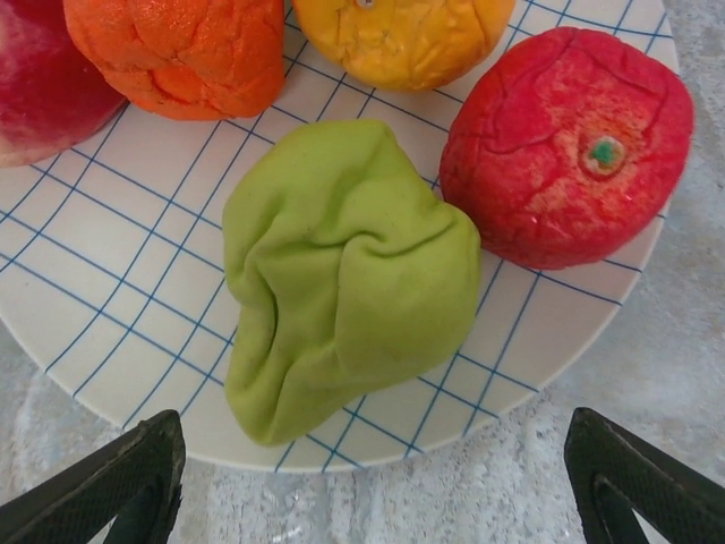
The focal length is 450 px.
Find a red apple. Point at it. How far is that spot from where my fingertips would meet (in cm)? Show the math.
Where the fingertips would meet: pixel (376, 434), depth ≈ 9.5 cm
Red apple: pixel (564, 147), depth ≈ 9.3 cm
Ahead = object depth - fingertip depth = 9.3 - 9.5 = -0.2 cm
Right of the fingertips ≈ 4.0 cm
Down from the fingertips ≈ -6.1 cm
Total distance = √(ahead² + right² + down²) = √((-0.2)² + 4.0² + (-6.1)²) = 7.3 cm
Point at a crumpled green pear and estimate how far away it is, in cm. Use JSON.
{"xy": [346, 272], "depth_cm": 8.9}
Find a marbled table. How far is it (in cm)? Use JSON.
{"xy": [510, 487], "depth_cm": 13.9}
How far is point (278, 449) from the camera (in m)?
0.133
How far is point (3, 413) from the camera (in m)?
0.152
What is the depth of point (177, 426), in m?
0.092
